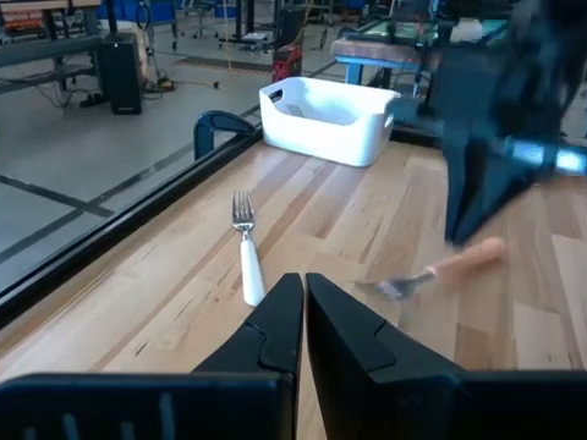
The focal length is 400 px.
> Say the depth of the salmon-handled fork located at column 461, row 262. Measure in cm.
The distance between the lens and the salmon-handled fork located at column 461, row 262 is 40.5 centimetres.
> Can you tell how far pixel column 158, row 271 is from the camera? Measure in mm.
Measured from the camera, pixel column 158, row 271 is 362 millimetres away.
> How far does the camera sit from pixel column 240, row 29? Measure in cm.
The estimated depth of pixel column 240, row 29 from the camera is 537.8 centimetres.
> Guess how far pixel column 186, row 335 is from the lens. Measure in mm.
Seen from the camera, pixel column 186, row 335 lies at a depth of 303 millimetres.
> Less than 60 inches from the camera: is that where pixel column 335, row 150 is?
yes
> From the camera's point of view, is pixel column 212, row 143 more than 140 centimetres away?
no
